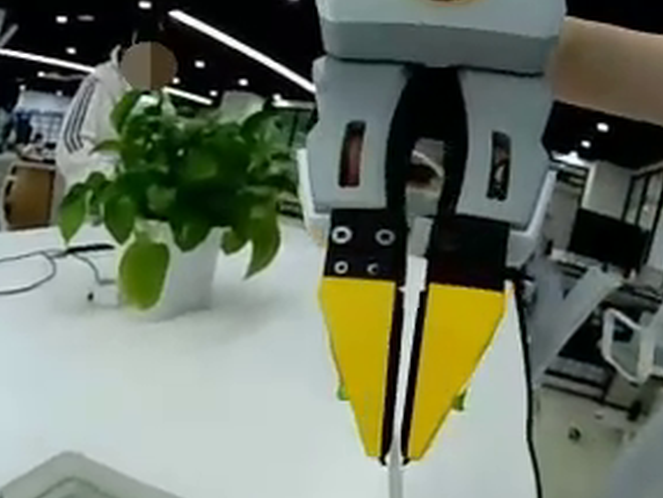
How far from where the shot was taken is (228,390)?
0.466 m

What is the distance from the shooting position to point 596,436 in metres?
2.162

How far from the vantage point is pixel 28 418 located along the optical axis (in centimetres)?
33.4

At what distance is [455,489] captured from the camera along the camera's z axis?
352 mm

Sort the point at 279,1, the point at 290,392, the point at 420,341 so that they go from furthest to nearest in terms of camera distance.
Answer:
the point at 279,1, the point at 290,392, the point at 420,341

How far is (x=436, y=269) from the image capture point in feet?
0.415

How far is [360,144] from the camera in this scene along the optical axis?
0.151m

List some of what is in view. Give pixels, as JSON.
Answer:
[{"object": "divider", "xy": [395, 496]}]

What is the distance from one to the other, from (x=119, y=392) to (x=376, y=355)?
1.225 ft

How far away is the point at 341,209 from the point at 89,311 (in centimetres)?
58.2

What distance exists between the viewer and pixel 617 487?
0.265 m

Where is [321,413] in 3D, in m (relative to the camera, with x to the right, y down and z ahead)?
(-0.012, 0.157, 0.453)

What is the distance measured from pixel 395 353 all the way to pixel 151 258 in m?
0.532

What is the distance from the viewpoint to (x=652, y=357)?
5.811 ft

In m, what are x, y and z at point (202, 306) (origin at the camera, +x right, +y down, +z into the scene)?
(-0.192, 0.080, 0.708)

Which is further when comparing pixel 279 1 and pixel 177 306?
pixel 279 1

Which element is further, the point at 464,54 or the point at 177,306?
the point at 177,306

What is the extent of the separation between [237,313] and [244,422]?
12.86 inches
